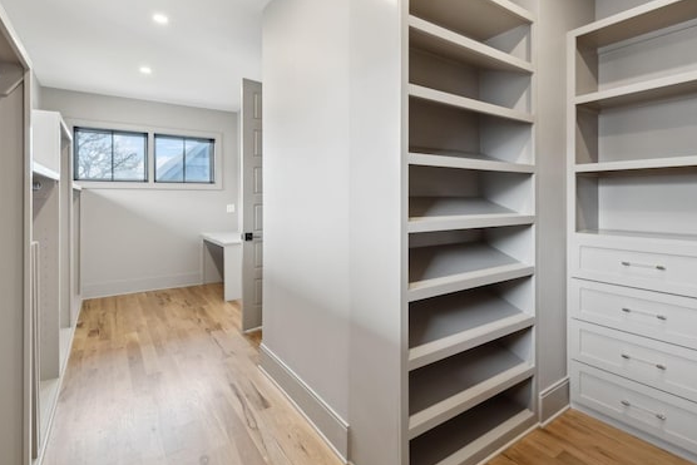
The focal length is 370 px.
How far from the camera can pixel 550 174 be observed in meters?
2.00

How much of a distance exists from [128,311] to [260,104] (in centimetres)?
261

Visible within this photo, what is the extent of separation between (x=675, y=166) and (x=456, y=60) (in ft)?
3.72

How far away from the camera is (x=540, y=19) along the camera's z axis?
1914mm

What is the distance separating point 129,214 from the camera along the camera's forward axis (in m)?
4.75

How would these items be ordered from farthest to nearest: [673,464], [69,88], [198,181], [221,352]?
[198,181] → [69,88] → [221,352] → [673,464]

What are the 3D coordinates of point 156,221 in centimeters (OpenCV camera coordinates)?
(-254, -15, 491)

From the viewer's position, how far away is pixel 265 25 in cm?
252

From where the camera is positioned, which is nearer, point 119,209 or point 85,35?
point 85,35

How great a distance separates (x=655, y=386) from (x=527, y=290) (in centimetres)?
73

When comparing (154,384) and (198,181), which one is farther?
(198,181)

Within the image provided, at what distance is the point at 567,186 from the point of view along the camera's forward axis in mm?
2108

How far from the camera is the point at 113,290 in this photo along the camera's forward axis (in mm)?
4633

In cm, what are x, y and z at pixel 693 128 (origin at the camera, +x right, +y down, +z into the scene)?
(179, -54, 194)

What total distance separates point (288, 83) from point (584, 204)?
1.90m

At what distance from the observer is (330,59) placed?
1.81 meters

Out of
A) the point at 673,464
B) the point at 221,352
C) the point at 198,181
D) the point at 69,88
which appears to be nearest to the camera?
the point at 673,464

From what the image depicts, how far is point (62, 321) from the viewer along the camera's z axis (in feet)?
10.5

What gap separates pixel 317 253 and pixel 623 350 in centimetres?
167

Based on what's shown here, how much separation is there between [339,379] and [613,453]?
52.8 inches

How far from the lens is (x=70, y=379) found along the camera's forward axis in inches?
96.5

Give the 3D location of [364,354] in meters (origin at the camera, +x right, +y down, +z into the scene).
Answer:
(0.07, 0.52, 1.58)

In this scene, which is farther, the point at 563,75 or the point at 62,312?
the point at 62,312
